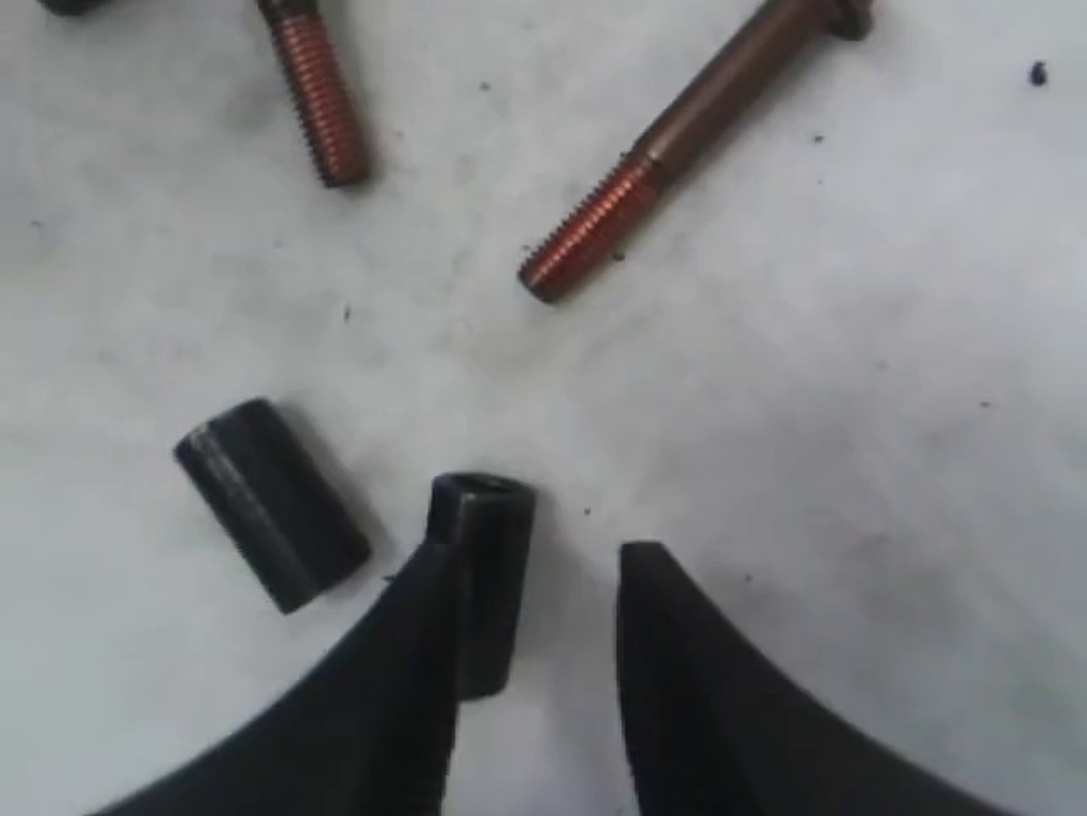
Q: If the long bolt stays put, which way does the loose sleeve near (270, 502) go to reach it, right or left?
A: right
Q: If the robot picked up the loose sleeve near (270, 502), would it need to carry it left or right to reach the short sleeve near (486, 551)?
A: right
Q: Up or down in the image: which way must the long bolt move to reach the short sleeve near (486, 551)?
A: down
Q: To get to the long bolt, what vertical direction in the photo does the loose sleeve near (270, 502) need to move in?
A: up
